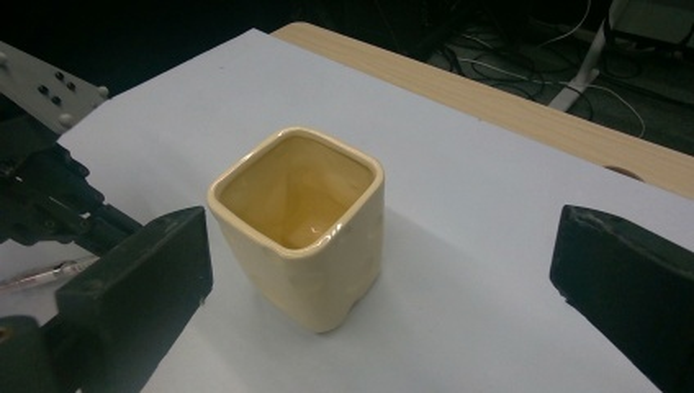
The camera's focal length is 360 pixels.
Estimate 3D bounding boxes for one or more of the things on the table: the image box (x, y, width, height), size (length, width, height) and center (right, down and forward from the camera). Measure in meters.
- cream ceramic cup: [208, 128, 177, 204]; [0.085, 0.084, 0.112]; [-0.025, 0.030, 0.236] m

